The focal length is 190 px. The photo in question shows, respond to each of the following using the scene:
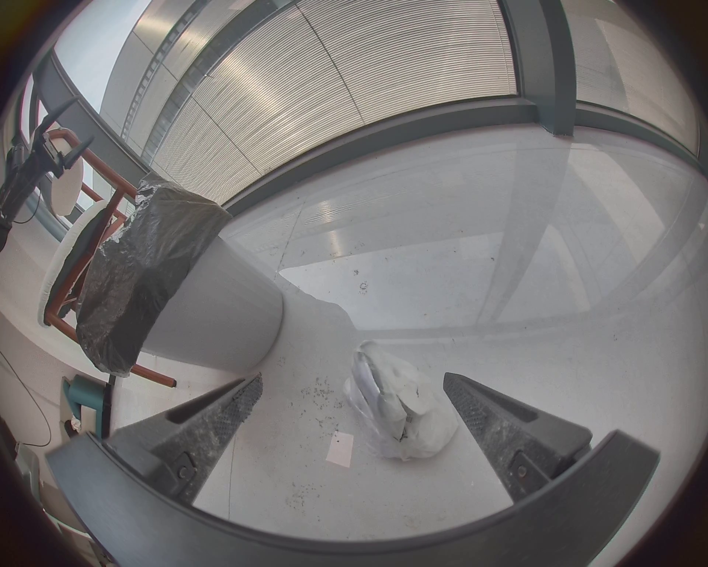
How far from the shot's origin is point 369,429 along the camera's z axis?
6.78 inches

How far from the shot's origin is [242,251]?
51.3 centimetres

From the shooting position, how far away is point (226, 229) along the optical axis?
0.713 m

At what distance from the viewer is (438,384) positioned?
0.171 metres

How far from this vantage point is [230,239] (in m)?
0.622

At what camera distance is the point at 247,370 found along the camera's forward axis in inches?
10.70

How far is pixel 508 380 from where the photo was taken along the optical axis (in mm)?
138

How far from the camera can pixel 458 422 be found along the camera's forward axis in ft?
0.469

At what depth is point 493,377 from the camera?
0.481ft
